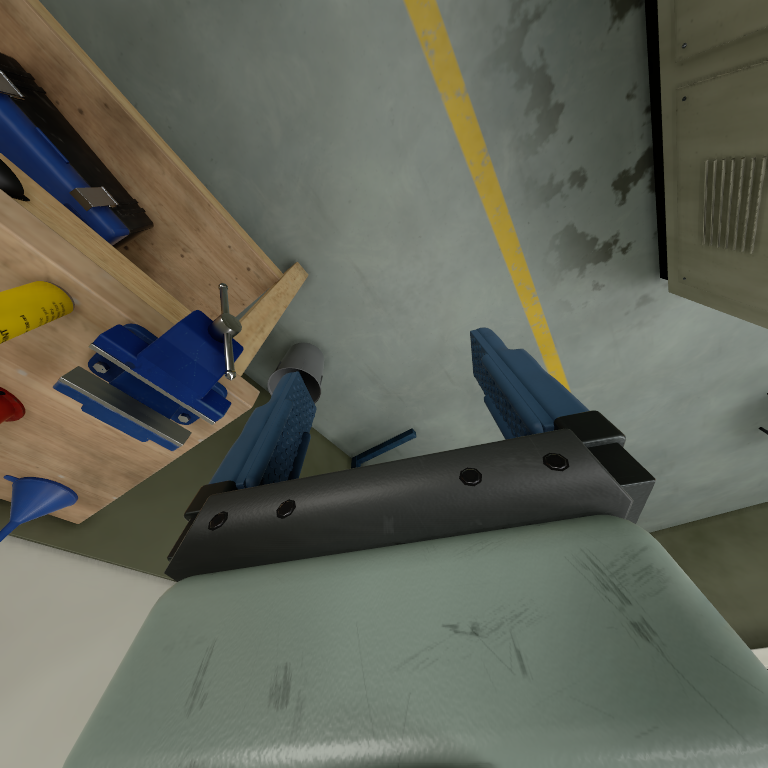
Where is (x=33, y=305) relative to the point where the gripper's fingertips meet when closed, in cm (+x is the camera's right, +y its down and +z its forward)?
(-42.4, -8.8, 17.1)

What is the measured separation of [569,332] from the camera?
4.658ft

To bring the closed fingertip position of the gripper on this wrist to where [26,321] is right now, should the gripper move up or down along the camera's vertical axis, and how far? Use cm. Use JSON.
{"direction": "up", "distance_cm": 6.7}

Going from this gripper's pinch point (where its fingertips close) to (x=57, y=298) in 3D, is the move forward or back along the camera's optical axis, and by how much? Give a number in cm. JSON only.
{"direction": "forward", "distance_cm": 19.6}

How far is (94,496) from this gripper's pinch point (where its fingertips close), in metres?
0.897

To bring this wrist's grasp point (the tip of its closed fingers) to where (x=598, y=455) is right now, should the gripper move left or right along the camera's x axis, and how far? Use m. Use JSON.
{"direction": "right", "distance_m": 0.051}

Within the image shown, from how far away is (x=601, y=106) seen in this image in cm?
90.9

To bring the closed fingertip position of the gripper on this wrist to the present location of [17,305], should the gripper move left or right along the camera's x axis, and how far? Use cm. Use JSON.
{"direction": "left", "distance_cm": 42.6}

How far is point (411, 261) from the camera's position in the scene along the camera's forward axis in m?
1.180

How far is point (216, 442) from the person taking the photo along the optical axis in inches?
45.71

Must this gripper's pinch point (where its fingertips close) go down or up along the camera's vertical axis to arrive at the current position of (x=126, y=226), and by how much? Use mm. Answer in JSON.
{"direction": "up", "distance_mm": 433}

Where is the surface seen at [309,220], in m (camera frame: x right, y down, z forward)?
(-0.297, -0.652, 1.074)

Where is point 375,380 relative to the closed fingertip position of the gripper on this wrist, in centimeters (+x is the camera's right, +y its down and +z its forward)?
(-5.1, -1.4, 140.7)

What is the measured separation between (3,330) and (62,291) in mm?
86

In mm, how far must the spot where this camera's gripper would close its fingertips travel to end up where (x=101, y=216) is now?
1008

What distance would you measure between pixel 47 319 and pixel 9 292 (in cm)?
3.8

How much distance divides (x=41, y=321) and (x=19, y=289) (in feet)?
0.130

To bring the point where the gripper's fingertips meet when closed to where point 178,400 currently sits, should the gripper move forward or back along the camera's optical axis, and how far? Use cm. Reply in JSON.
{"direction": "forward", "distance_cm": 16.9}

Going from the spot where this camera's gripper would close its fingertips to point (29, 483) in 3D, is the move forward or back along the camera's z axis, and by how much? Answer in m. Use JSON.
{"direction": "forward", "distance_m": 0.433}

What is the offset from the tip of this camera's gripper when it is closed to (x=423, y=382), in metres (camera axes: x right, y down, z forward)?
(0.230, -0.002, 1.429)
